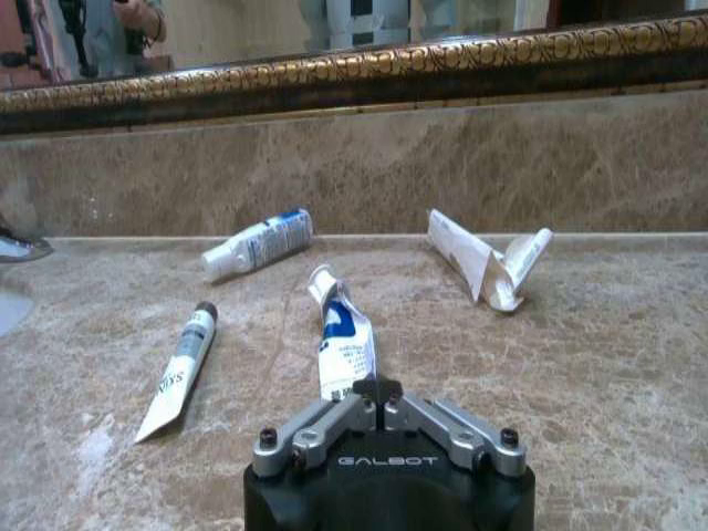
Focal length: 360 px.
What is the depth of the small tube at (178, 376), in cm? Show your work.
Actual span: about 10.9 cm
Edge pixels: (154, 431), (211, 304)
Span in pixels = sqrt((211 - 154)^2 + (431 - 304)^2) = 139 px
Depth = focal length * actual span / span in pixels = 360 * 10.9 / 139 = 28.2 cm
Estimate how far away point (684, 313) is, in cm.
29.9
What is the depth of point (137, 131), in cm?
52.9
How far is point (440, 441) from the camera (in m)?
0.144
